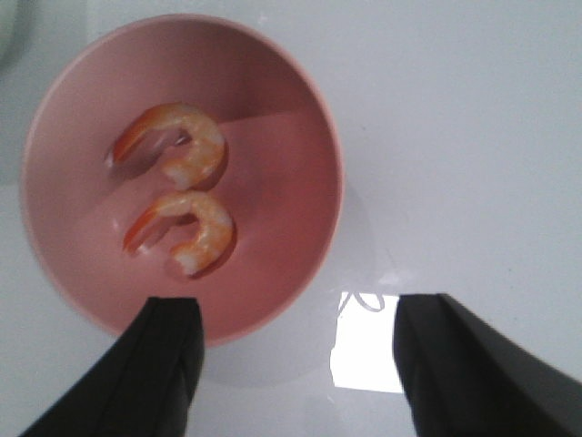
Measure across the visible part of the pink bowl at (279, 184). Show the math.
Real size ≈ 13.6 cm
Opposite edges: (23, 157), (341, 197)
Size in the image = √((341 − 23)² + (197 − 157)²) = 321 px
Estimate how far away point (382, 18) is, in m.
0.25
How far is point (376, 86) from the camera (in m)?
0.25
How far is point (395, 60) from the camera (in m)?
0.25
